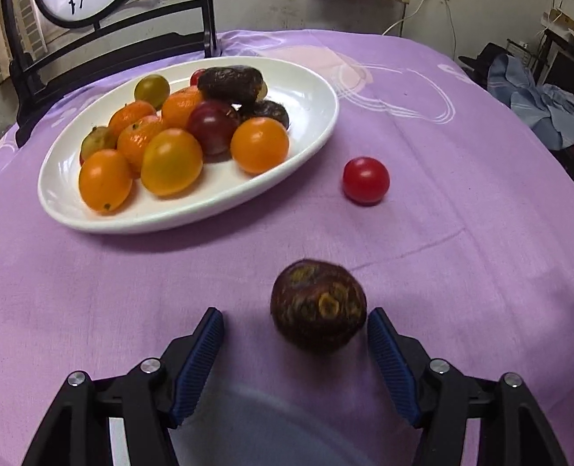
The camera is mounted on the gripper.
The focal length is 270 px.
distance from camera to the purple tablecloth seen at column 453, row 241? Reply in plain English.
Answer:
The camera is separated from the purple tablecloth seen at column 453, row 241 by 150 mm.
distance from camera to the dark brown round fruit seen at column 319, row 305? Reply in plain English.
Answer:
The camera is separated from the dark brown round fruit seen at column 319, row 305 by 106 mm.
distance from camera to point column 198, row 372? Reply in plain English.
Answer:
The camera is separated from point column 198, row 372 by 81 mm.
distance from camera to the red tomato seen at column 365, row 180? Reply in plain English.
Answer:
The camera is separated from the red tomato seen at column 365, row 180 by 155 mm.
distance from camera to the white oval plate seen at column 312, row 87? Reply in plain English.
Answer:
The camera is separated from the white oval plate seen at column 312, row 87 by 215 mm.
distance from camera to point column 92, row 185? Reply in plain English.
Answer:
The camera is separated from point column 92, row 185 by 129 mm.
